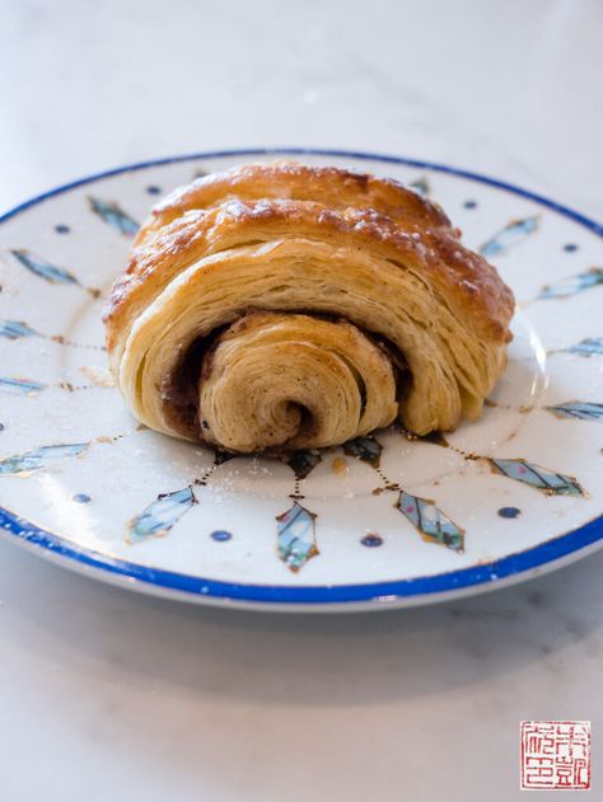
what is distance between the spot at pixel (232, 582) and the spot at pixel (98, 383)
Options: 98 millimetres | 324 millimetres | 218 millimetres | 146 millimetres
98 millimetres

Guess how far the pastry located at (303, 312) is from the lens.
Options: 390 millimetres | 1683 millimetres | 810 millimetres
390 millimetres

Kindly provide the distance between the spot at pixel (401, 661) and the pastry located at (303, 312).
Options: 93 millimetres | 23 millimetres | 37 millimetres | 58 millimetres
93 millimetres

If I'm looking through this camera, how far away is the spot at pixel (232, 582)?
Options: 334 millimetres | 209 millimetres | 533 millimetres
334 millimetres

From the camera's point of view, is the spot at pixel (98, 383) more than 300 millimetres away?
Options: No | Yes
Yes

Depth to the spot at pixel (229, 495), please.
Options: 1127 millimetres | 648 millimetres | 214 millimetres | 372 millimetres
372 millimetres

Give the depth of the spot at pixel (401, 661) relative to the camera.
Options: 704 millimetres | 1412 millimetres | 351 millimetres | 2834 millimetres
351 millimetres

